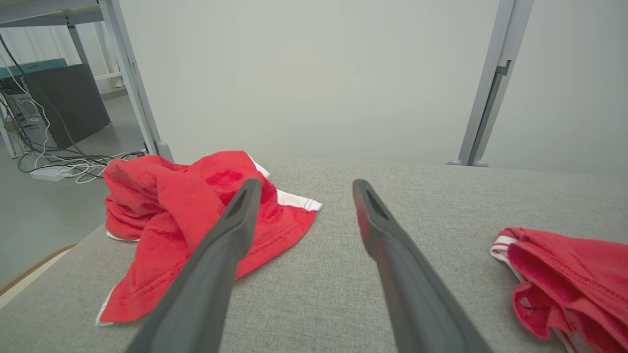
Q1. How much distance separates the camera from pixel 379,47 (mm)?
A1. 577 mm

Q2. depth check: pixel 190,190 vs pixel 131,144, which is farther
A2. Pixel 131,144

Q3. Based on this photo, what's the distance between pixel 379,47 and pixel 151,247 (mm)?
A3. 603 mm

